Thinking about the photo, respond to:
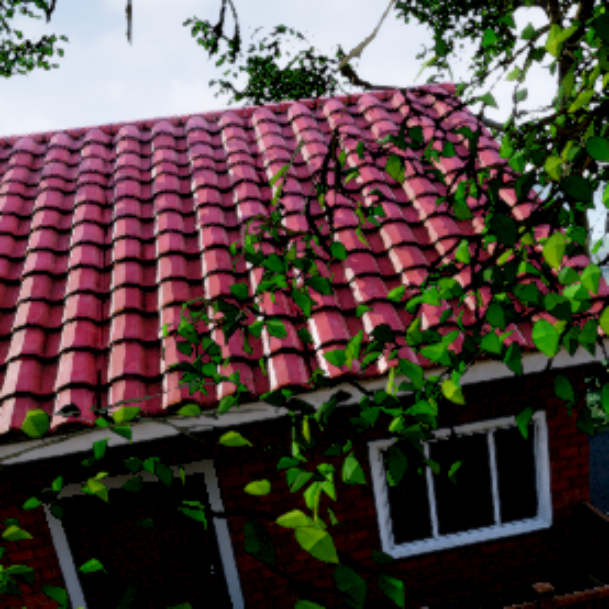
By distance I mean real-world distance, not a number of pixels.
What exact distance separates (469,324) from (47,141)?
7398mm

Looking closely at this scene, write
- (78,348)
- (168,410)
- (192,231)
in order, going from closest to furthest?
(168,410)
(78,348)
(192,231)

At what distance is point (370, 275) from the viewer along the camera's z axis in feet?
25.8

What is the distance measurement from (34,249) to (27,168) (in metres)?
2.36

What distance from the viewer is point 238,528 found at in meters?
7.32

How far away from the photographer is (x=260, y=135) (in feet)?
35.9

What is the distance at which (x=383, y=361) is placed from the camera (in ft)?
22.1

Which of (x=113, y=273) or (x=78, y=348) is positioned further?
(x=113, y=273)

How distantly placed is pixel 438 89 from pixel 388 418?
6.47m

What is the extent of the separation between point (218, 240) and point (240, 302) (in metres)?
1.11

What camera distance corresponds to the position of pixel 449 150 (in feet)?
11.0

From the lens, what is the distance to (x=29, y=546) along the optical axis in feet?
23.4

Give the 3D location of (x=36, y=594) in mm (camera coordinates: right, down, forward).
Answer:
(-2837, 3052, 7173)

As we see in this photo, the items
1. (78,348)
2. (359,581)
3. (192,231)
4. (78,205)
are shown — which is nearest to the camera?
(359,581)

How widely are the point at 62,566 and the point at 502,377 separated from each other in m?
5.06

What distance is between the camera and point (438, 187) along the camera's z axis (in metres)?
9.44

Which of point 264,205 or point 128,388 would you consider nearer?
point 128,388

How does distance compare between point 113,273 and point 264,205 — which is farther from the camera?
point 264,205

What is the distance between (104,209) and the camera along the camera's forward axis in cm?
963

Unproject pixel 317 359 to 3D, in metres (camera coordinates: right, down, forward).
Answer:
(0.14, 0.56, 6.92)

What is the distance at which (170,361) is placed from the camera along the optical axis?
6.93 meters

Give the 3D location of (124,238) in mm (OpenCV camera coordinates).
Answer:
(-2095, -698, 8835)

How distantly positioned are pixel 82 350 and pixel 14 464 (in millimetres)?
1329
